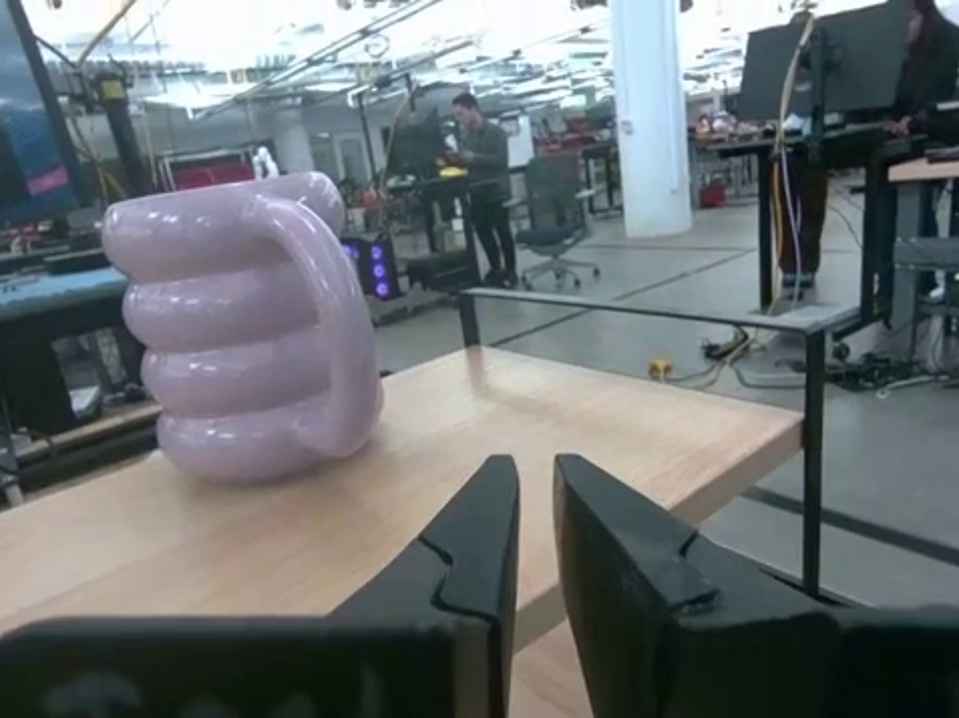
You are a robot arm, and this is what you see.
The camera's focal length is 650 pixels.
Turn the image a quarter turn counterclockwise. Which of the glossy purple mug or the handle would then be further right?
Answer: the handle
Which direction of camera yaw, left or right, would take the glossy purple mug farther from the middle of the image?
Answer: right
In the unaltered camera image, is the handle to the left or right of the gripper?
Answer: left
